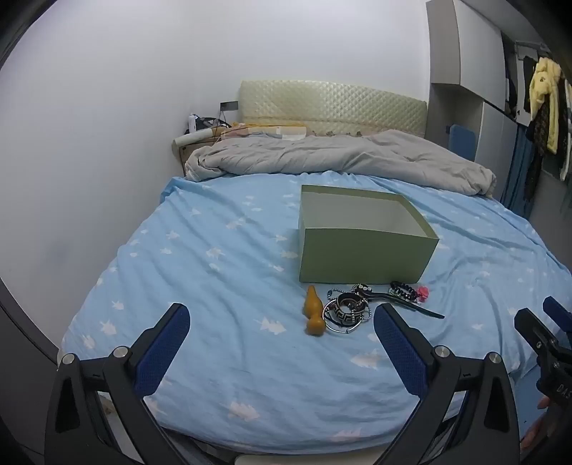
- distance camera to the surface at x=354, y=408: 8 in
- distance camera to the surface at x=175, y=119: 54 in
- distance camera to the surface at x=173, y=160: 58 in
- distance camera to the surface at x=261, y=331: 12 in
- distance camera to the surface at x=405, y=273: 14 in
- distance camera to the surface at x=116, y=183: 34 in
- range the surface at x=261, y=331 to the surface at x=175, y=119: 66 in
